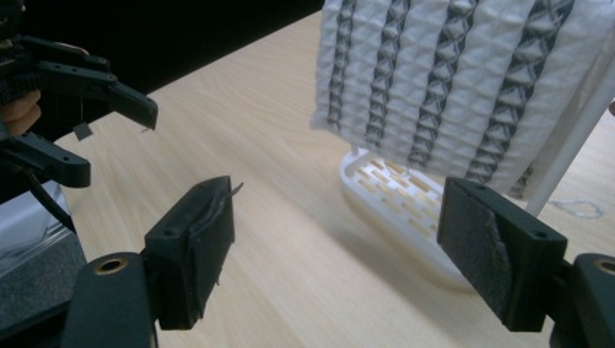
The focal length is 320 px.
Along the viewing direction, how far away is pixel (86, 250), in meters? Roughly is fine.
0.31 m
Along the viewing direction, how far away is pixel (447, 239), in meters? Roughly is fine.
0.10 m
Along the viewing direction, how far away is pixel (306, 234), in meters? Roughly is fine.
0.29 m
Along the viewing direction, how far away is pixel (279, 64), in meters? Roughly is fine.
0.52 m
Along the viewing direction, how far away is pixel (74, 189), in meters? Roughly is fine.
0.38 m
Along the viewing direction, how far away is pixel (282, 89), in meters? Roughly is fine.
0.46 m
